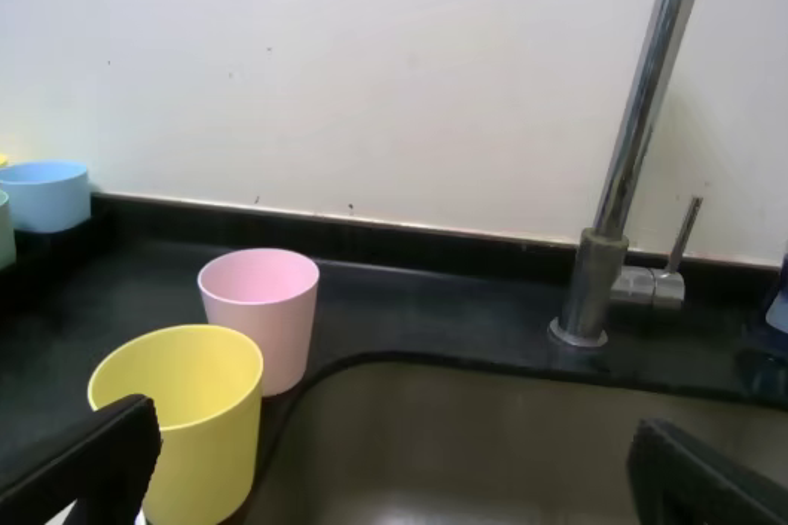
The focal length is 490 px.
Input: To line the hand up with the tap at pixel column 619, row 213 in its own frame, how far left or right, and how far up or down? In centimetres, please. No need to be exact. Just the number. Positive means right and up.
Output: 17, -7
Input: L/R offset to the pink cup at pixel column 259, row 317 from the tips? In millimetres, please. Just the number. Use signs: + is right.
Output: -83
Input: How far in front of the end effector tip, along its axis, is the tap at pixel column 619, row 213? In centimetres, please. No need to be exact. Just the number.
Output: 29
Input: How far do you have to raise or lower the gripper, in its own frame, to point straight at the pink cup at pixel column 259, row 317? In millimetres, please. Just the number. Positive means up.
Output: -92
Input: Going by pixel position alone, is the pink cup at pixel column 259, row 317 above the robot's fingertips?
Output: yes
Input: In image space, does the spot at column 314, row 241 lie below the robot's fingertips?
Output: no
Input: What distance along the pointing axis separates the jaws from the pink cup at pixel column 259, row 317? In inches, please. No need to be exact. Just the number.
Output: 6
